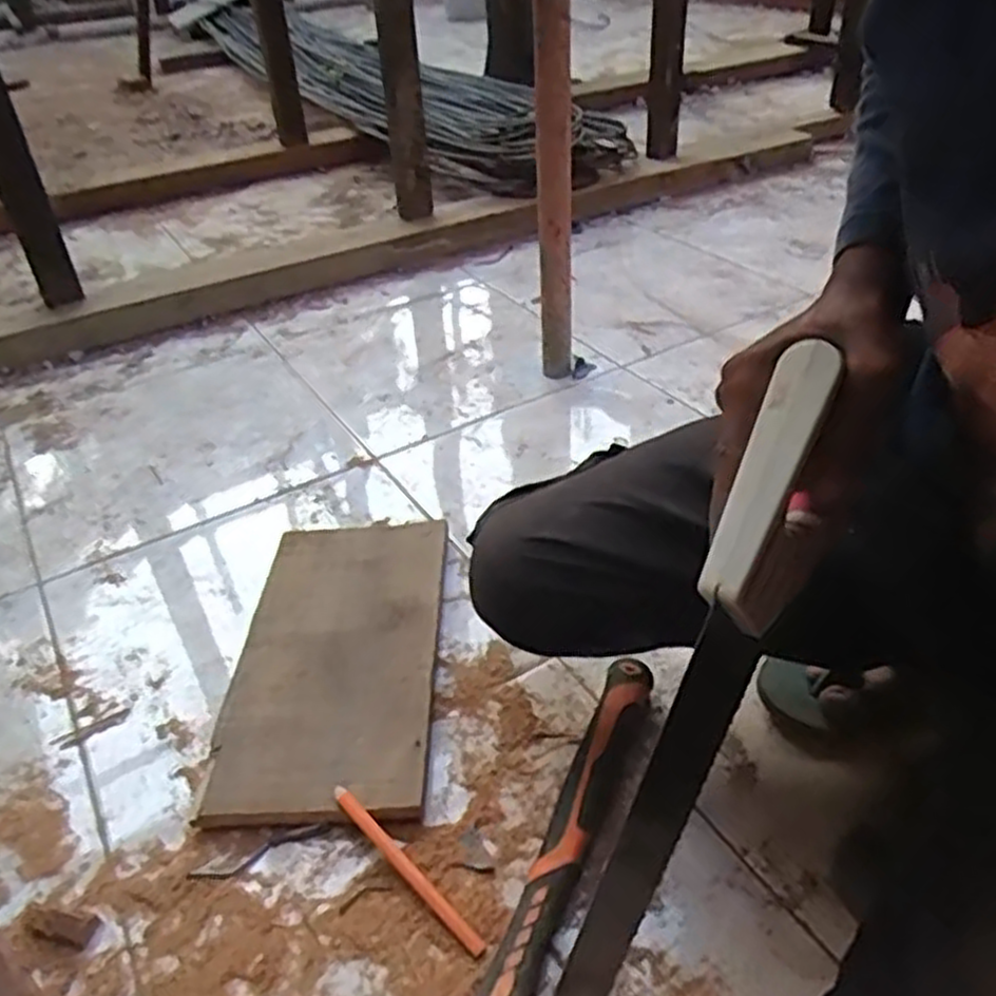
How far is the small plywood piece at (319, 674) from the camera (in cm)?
75.7
